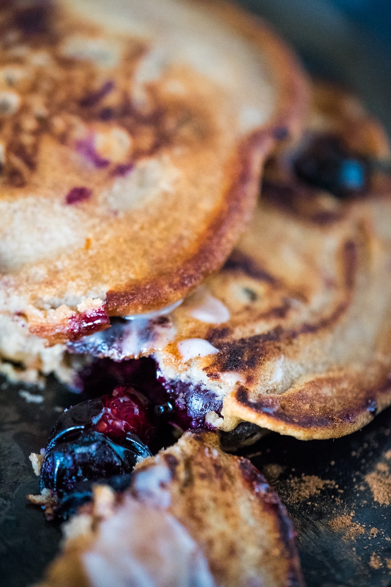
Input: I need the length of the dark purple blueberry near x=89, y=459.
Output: 1.4 cm
